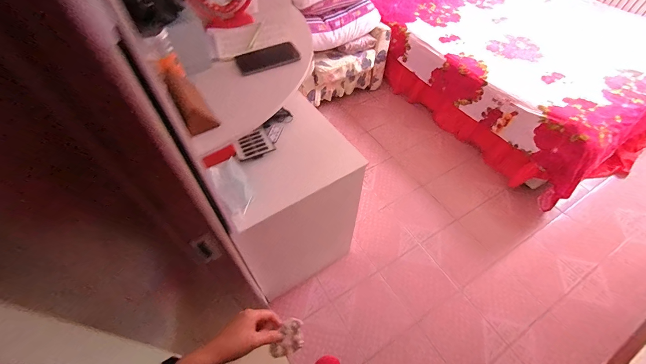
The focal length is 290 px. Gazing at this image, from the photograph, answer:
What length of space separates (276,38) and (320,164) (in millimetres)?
417

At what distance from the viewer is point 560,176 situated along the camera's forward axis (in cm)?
167.9

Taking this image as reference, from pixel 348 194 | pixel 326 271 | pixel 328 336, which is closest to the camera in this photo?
pixel 348 194

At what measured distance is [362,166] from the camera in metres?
1.01

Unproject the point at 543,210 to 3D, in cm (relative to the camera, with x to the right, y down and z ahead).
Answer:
(136.0, 17.3, 176.5)

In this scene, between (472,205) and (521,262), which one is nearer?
(521,262)

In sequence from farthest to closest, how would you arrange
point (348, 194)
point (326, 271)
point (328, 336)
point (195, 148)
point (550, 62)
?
point (550, 62)
point (326, 271)
point (328, 336)
point (348, 194)
point (195, 148)

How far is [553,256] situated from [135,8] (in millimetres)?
2172

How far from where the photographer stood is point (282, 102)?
673 mm

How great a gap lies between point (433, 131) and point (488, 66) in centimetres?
60.0

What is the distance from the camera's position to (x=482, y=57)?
6.867 feet

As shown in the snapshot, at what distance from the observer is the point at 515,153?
186.2 cm

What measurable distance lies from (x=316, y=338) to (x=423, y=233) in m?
0.86

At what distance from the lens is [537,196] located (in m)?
1.82

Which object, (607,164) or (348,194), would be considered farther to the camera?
(607,164)

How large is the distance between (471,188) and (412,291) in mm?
835

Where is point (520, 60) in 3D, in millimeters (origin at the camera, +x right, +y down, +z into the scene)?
(1416, -871, 2061)

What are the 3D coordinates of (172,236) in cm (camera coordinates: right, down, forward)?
(-41.6, 15.1, 79.3)

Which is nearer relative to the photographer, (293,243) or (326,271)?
(293,243)

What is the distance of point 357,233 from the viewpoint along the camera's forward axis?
1748 mm

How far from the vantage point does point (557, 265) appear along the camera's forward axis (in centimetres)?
164.9

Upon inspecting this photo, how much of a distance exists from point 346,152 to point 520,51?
76.12 inches

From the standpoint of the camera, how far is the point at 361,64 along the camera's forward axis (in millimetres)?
2243
